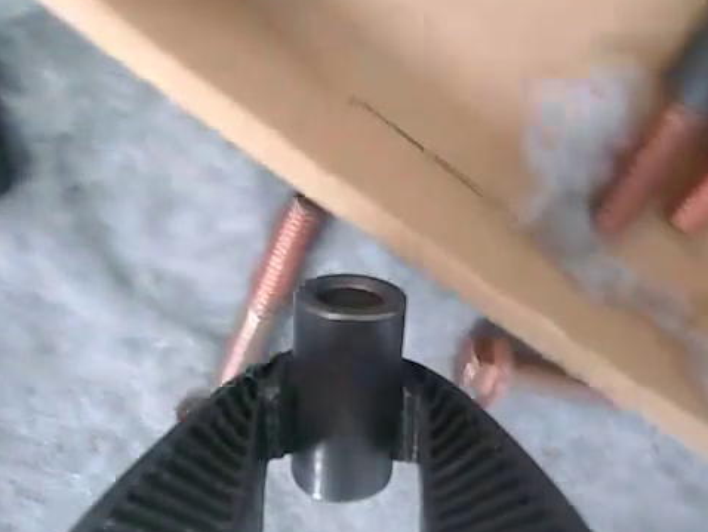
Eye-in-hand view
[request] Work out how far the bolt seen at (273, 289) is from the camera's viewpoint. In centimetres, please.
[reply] ~16.3 cm.
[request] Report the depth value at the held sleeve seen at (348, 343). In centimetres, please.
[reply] ~10.6 cm.
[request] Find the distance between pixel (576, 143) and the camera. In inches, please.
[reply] ~5.6 in.
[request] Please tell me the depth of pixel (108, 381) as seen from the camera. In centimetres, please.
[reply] ~18.6 cm.
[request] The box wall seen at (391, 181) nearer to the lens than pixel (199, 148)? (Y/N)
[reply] Y.
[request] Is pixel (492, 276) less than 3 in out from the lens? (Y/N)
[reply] N.
